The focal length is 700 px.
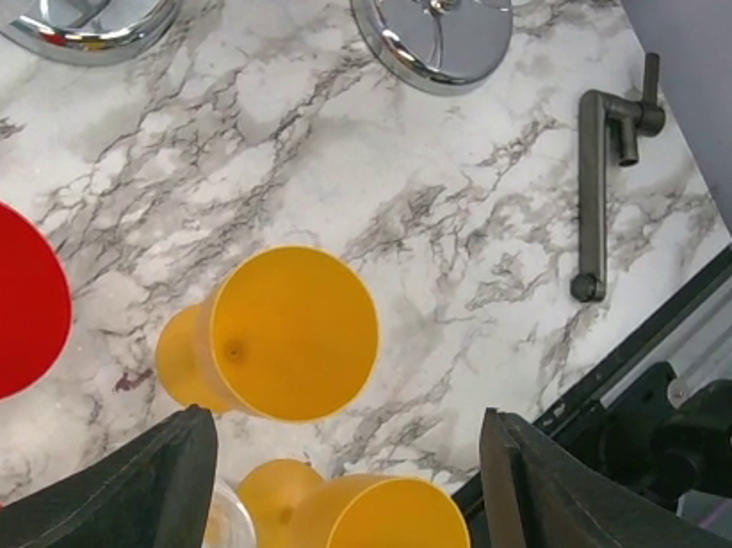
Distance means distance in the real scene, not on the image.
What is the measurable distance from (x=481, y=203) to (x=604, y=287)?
0.433ft

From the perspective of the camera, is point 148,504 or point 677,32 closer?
point 148,504

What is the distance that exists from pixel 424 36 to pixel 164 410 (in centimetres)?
35.0

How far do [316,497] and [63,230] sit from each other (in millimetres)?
234

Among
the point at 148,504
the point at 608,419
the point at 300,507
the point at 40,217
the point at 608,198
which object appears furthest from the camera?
the point at 608,198

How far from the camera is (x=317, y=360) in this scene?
37.1 centimetres

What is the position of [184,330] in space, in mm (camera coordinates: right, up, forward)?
(-120, -38, 462)

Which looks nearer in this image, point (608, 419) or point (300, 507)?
point (300, 507)

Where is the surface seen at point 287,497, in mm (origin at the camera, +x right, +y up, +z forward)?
(-52, -149, 454)

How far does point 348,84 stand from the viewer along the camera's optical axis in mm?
552

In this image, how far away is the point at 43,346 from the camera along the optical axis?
28.0cm

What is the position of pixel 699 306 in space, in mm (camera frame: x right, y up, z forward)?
(335, -33, 694)

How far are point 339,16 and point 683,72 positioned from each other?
1.256 ft

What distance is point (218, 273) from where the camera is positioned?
1.583 ft

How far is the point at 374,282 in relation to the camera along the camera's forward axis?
535mm

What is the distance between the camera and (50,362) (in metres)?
0.27

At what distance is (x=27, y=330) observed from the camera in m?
0.29

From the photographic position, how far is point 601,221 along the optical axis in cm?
61.8

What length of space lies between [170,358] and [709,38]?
0.59m

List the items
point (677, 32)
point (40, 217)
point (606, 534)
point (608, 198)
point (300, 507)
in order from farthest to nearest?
1. point (677, 32)
2. point (608, 198)
3. point (40, 217)
4. point (300, 507)
5. point (606, 534)

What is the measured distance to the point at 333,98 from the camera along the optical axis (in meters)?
0.54

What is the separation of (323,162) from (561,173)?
0.23m

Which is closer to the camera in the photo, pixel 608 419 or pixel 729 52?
pixel 608 419
